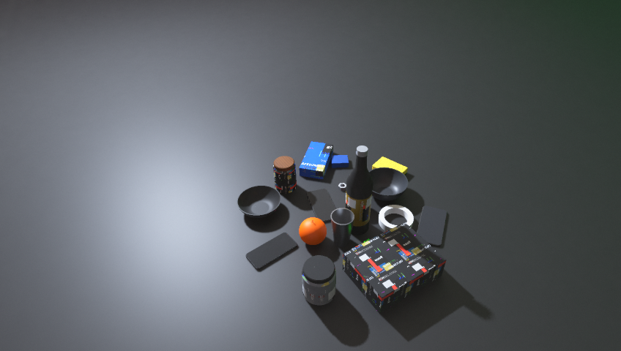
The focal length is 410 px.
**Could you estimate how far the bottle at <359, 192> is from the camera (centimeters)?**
115.1 centimetres

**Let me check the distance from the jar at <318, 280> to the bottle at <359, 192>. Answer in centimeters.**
27.8 centimetres

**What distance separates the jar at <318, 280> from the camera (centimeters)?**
101.3 centimetres

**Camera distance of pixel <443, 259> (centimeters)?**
109.5 centimetres

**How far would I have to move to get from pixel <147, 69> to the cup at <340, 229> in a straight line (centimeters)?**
158.7 centimetres

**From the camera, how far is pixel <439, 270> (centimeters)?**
111.4 centimetres

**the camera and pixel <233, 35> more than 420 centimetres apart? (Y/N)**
N

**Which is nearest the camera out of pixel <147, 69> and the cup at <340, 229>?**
the cup at <340, 229>

